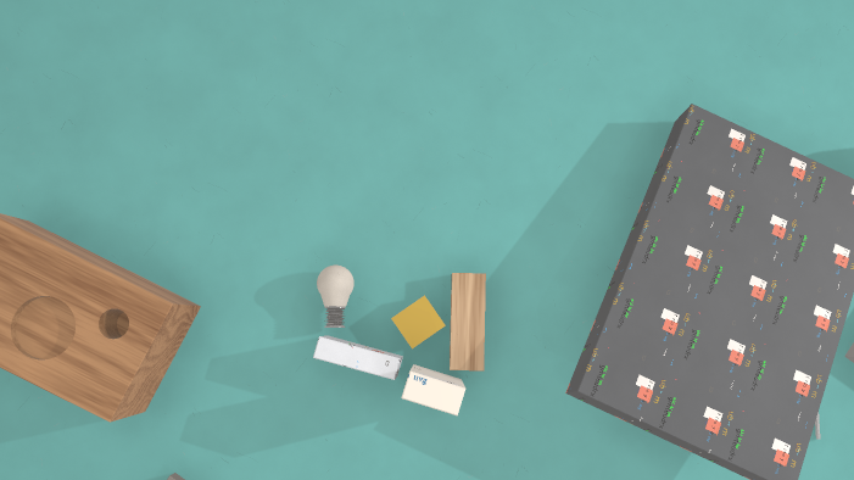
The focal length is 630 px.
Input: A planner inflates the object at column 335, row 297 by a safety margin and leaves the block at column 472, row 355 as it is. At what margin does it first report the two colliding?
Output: about 8 cm
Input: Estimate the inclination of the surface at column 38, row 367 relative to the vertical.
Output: about 90 degrees
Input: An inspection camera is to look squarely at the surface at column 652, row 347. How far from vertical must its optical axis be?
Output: about 9 degrees
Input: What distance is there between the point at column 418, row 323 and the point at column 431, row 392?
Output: about 8 cm
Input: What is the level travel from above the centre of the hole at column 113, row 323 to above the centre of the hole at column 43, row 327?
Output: about 5 cm
